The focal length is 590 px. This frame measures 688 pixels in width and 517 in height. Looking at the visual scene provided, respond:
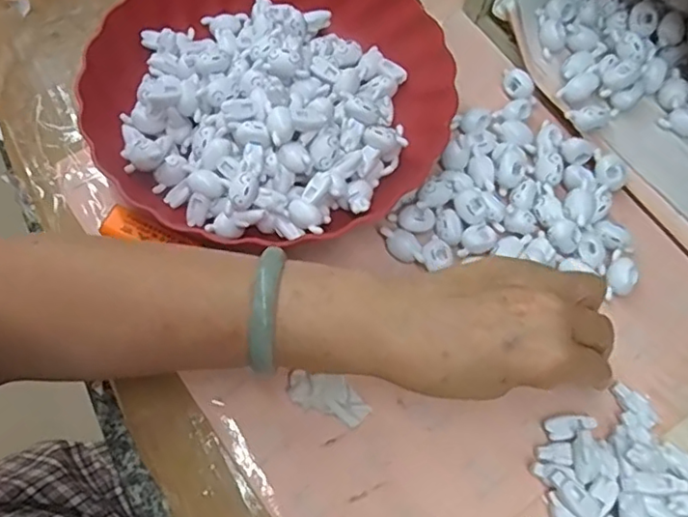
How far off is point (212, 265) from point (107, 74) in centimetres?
19.6

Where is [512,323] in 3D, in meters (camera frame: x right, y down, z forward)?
(0.079, 0.031, 0.287)

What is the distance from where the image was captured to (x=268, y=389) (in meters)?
0.348

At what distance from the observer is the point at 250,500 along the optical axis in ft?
1.072

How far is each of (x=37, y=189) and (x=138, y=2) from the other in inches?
6.05

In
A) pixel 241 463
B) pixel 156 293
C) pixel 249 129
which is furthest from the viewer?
pixel 249 129

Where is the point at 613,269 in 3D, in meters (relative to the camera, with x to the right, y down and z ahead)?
(0.171, 0.007, 0.392)

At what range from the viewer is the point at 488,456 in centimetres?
34.9

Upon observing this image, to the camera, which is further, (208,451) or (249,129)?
(249,129)

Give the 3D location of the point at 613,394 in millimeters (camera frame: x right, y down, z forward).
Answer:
(159, 81, 365)

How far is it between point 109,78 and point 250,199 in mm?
141

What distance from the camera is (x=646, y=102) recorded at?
0.437 metres

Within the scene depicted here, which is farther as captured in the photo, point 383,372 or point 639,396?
point 639,396

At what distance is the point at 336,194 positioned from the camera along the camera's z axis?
14.64 inches

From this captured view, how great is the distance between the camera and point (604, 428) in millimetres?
356

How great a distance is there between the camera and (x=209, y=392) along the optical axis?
0.342 metres

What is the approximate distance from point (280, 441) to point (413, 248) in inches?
5.72

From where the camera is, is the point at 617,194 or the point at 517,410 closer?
the point at 517,410

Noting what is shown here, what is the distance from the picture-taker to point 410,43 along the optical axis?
1.450ft

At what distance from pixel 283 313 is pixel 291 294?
1.0 centimetres

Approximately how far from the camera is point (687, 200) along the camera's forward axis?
41.0 centimetres

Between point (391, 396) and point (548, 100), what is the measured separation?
24.9cm

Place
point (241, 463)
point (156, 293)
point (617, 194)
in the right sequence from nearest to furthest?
point (156, 293) < point (241, 463) < point (617, 194)
